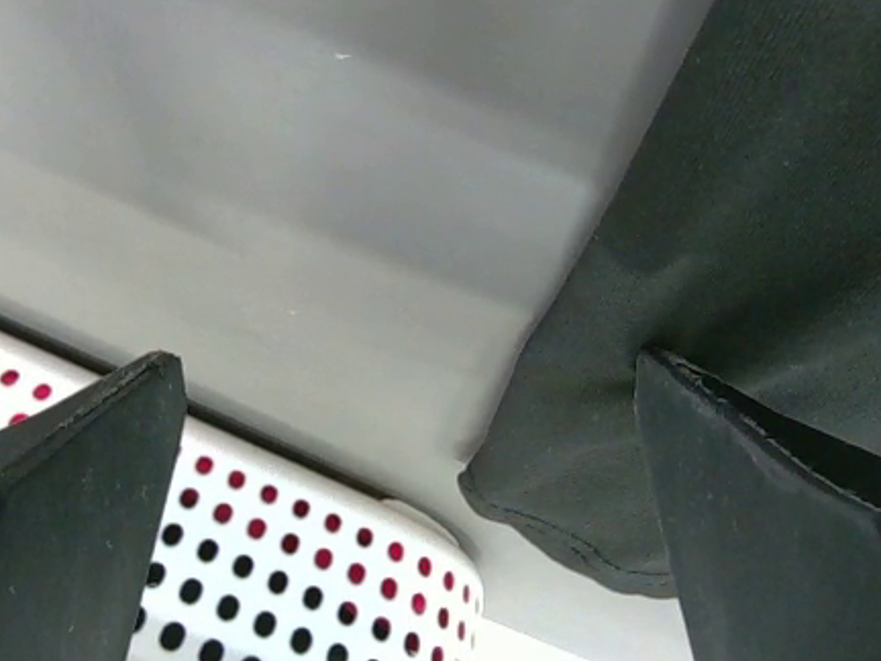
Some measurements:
(1) L/R offset to the basket seen at 313,574 from the tips? I need it in centimetres. Answer in JSON. Count right as positive.
Solution: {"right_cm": -2.8}
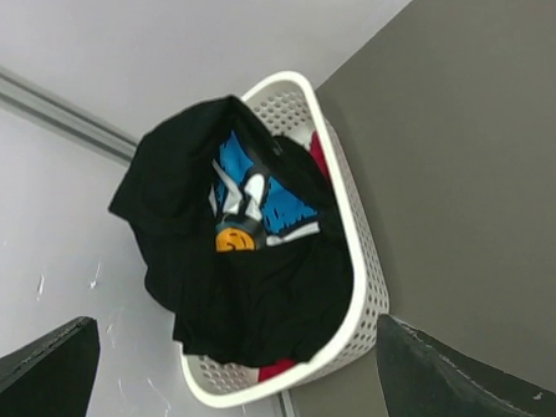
(2) L/R offset to the white basket seen at 366,278 from the tips? I need it in centimetres. Answer in JSON. Count right as positive.
Solution: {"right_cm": 10.6}
